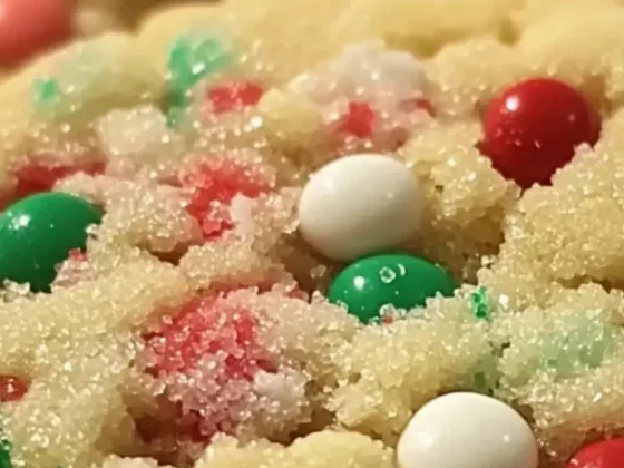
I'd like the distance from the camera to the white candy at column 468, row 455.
About 7.5 in from the camera.
